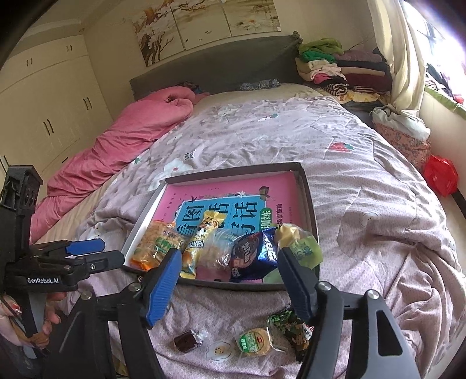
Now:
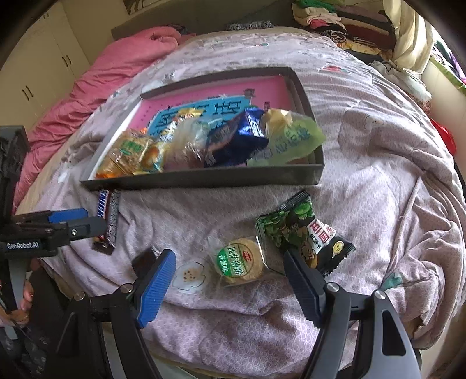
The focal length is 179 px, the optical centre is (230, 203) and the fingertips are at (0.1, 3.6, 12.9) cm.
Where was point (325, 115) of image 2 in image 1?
[328, 219]
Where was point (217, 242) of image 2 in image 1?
[240, 329]
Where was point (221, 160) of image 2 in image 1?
[244, 275]
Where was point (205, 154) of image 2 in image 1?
[231, 267]
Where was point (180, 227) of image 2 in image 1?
[211, 316]
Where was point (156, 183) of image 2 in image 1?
[191, 283]
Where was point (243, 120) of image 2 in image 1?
[261, 243]
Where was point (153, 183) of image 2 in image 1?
[188, 283]
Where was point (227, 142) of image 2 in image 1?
[249, 263]
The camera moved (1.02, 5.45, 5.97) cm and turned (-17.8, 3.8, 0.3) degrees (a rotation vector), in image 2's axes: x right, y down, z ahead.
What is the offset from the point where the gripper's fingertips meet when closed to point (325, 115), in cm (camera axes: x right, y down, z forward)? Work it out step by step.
Match in image 1: (328, 219)
Lens distortion: too large to triangulate
Depth by eye ≈ 17.5 cm
Right of the camera ≈ 11.5 cm
Down from the camera ≈ -10.7 cm
Offset = (right, down, depth) - fingertips = (11.5, -10.7, 17.5) - (0.1, 3.6, 12.9) = (11.4, -14.3, 4.6) cm
Would closing now pinch that exact spot? no
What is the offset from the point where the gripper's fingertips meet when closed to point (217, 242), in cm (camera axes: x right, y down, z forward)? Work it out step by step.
Match in image 1: (240, 329)
Lens distortion: too large to triangulate
Depth by eye ≈ 14.9 cm
Right of the camera = (x - centre x) × depth / focal length = (217 - 230) × 14.9 / 179 = -1.1 cm
Down from the camera = (y - centre y) × depth / focal length = (242 - 203) × 14.9 / 179 = 3.2 cm
Offset = (right, down, depth) - fingertips = (-1.1, 3.2, 14.9) - (0.1, 3.6, 12.9) = (-1.2, -0.4, 2.0) cm
Would closing now pinch that exact spot? no
